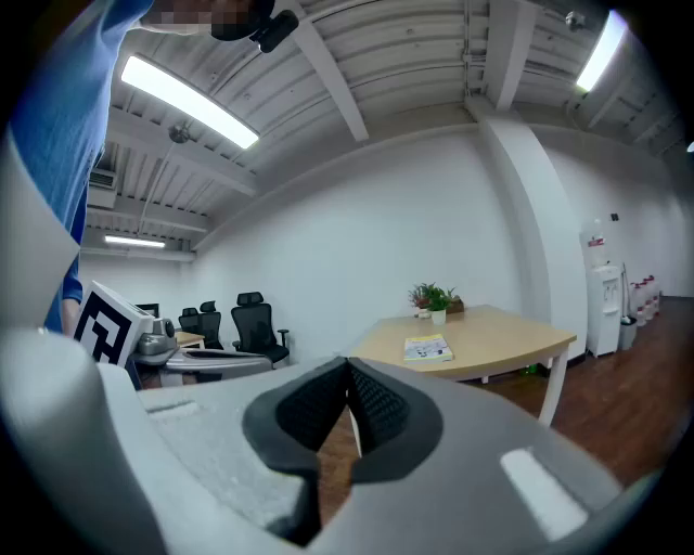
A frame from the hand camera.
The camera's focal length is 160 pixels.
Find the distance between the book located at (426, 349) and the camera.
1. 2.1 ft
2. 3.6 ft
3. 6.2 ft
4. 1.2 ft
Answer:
1
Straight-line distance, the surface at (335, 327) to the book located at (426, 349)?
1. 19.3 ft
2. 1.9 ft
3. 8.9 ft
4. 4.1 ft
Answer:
4
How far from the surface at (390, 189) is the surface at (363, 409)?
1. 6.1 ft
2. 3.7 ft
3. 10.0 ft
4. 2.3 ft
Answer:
1
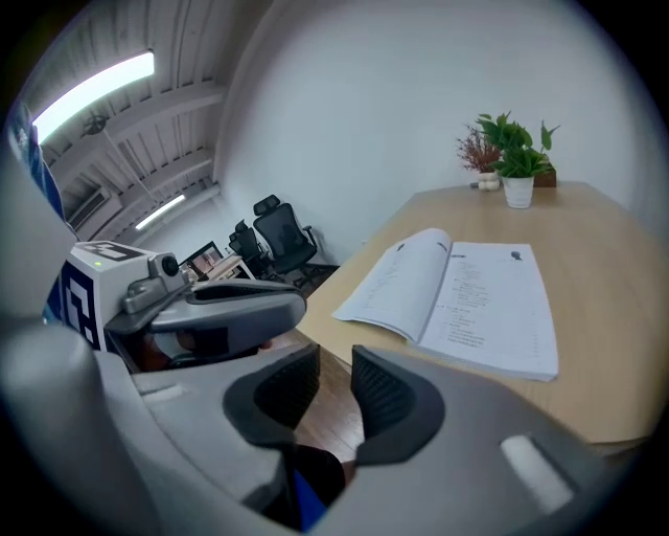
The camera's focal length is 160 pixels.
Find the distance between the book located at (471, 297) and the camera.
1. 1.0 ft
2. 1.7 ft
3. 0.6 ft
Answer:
3
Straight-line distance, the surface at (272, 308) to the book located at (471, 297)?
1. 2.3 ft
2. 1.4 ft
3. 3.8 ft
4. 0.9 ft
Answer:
4
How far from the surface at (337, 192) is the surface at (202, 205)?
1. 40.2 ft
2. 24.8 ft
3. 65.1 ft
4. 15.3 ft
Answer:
4
